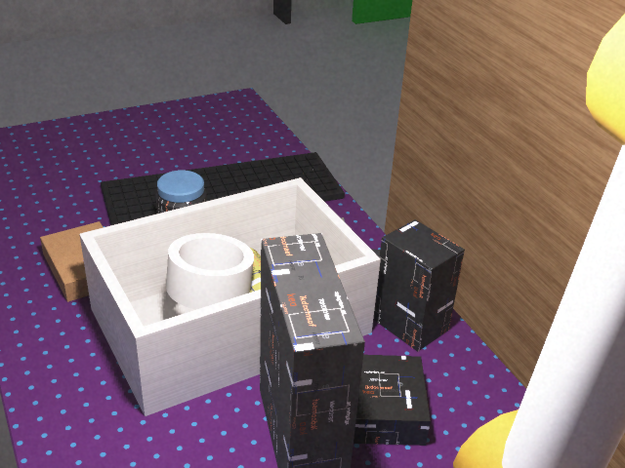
nearer the camera, the box seen at (308, 354) or the surface at (20, 371) - The box seen at (308, 354).
nearest to cam (the surface at (269, 180)|the surface at (238, 348)) - The surface at (238, 348).
the surface at (229, 141) observed depth - 1.391 m.
